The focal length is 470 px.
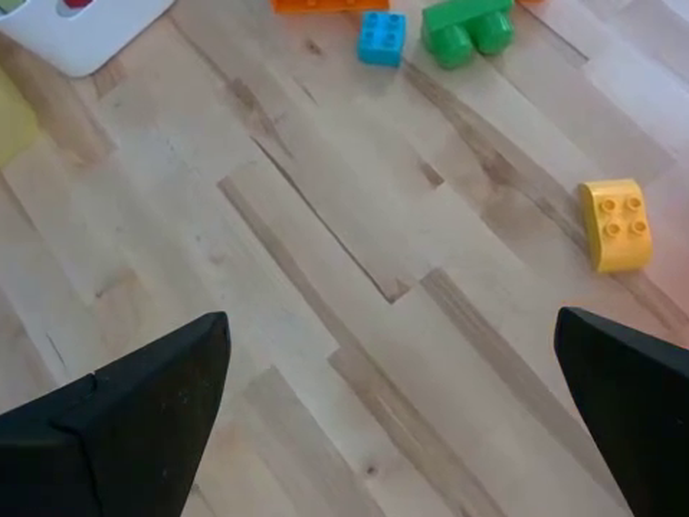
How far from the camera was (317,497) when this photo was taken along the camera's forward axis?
30.2 centimetres

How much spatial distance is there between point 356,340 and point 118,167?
9.12 inches

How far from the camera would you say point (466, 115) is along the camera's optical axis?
34.4 centimetres

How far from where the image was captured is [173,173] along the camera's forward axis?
36.6 cm

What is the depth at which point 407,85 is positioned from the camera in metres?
0.36

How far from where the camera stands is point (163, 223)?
1.174 feet

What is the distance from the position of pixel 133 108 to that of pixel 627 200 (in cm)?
37.5

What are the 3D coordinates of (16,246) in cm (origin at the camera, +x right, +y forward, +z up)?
(-25.5, 37.0, 0.9)

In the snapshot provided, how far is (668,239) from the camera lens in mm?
306

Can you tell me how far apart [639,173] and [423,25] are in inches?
7.34

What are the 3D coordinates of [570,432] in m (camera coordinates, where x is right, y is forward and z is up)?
(0.142, 0.289, -0.110)

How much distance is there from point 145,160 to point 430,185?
0.22 m

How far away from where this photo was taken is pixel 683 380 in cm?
6.9

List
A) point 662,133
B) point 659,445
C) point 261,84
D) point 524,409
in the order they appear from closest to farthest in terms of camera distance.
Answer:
point 659,445
point 524,409
point 662,133
point 261,84

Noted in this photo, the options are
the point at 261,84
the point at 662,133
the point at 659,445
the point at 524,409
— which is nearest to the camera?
the point at 659,445

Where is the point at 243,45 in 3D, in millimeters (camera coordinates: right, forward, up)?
(-82, 383, 174)

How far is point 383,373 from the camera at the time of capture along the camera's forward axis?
1.027 ft

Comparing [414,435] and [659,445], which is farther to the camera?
[414,435]

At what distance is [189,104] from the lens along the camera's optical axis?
0.38 metres

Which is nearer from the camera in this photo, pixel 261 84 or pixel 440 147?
pixel 440 147

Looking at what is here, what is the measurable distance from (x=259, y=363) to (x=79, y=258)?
0.16 m

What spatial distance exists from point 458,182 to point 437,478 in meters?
0.20

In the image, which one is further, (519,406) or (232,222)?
(232,222)
